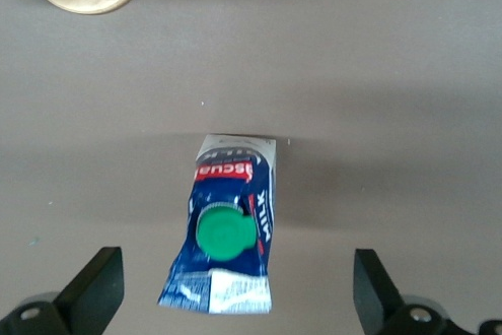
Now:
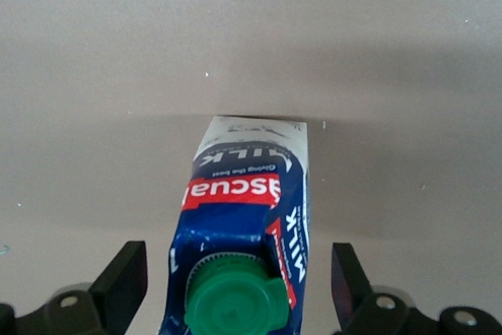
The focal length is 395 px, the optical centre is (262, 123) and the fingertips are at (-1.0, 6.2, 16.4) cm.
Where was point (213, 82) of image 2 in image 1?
[207, 109]
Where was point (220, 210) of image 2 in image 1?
[217, 181]
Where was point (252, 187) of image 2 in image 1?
[235, 169]
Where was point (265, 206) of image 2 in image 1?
[243, 180]
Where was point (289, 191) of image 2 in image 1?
[259, 178]
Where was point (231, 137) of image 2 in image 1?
[222, 145]
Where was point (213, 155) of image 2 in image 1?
[211, 154]
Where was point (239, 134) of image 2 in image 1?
[227, 143]
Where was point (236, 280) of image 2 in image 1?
[226, 216]
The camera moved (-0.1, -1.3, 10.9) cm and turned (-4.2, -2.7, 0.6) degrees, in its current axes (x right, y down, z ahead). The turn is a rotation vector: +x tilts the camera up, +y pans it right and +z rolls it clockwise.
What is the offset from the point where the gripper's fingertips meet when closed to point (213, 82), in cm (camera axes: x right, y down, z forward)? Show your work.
In image 1: (207, 109)
Lens distortion: small
With the camera's turn undone = (207, 109) rotated by (4.2, 2.7, -0.6) degrees = (225, 81)
Parallax in x = 225 - 213 = 12 px
Pixels from centre = 225 - 262 = -37 px
Depth = (focal length * move right - pixels from centre * move ahead) / parallax = (395 * (-0.1) - (-37) * 10.9) / 12 = (-39.5 - (-403.3)) / 12 = 363.8 / 12 = 30.3 cm
Right of the camera = (x - centre x) * depth / focal length = (213 - 262) * 30.3 / 395 = -3.8 cm
Down from the camera = (y - centre y) * depth / focal length = (82 - 123) * 30.3 / 395 = -3.1 cm
Offset = (right, down, depth) - fingertips = (-3.8, -3.1, 30.3) - (-1.0, 6.2, 16.4) = (-2.8, -9.3, 13.9) cm
Would closing now pinch that exact spot? no
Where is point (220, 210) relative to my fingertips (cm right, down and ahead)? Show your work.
In image 1: (217, 181)
Lens distortion: small
With the camera's turn undone = (217, 181) rotated by (4.2, 2.7, -0.6) degrees = (237, 152)
Parallax in y = 152 - 210 = -58 px
Pixels from centre = 152 - 123 = 29 px
Depth = (focal length * move down - pixels from centre * move ahead) / parallax = (395 * (-1.3) - 29 * 10.9) / (-58) = (-513.5 - 316.1) / (-58) = -829.6 / (-58) = 14.3 cm
Right of the camera = (x - centre x) * depth / focal length = (220 - 262) * 14.3 / 395 = -1.5 cm
Down from the camera = (y - centre y) * depth / focal length = (210 - 123) * 14.3 / 395 = 3.1 cm
Offset = (right, down, depth) - fingertips = (-1.5, 3.1, 14.3) - (-1.0, 6.2, 16.4) = (-0.5, -3.1, -2.1) cm
Would closing now pinch that exact spot? no
